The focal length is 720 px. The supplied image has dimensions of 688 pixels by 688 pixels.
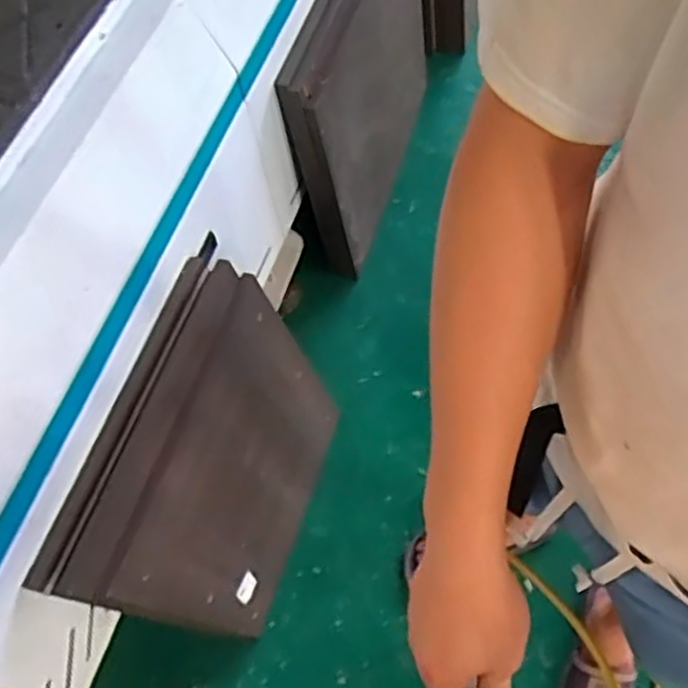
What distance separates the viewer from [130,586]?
0.926m

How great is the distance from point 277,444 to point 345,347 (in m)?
0.422

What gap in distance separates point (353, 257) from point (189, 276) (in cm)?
70.3

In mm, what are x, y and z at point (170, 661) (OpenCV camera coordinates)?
(-295, 543, 1356)

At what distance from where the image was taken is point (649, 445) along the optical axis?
381 millimetres

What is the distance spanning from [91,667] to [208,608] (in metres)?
0.166

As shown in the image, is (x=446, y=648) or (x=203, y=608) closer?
(x=446, y=648)

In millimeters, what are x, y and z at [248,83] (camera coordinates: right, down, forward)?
(-135, -373, 1018)

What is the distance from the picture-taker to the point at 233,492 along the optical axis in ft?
3.606

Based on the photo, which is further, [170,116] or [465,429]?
[170,116]

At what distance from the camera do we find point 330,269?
1.618 meters

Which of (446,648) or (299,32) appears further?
(299,32)

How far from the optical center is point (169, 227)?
91.1 cm

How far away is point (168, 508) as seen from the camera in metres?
0.967

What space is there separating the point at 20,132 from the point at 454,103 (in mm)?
1330

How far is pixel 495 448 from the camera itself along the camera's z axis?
0.438 m

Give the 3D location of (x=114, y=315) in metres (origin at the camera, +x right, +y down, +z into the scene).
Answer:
(-0.261, -0.035, 0.865)

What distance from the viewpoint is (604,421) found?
411 mm

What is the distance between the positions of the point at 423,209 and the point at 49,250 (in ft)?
3.423

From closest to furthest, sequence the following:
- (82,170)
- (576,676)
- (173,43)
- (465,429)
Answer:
(465,429) → (82,170) → (173,43) → (576,676)

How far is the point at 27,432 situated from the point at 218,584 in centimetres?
46.7

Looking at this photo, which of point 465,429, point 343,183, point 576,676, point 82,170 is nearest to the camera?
point 465,429

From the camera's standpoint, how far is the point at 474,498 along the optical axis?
0.446 metres
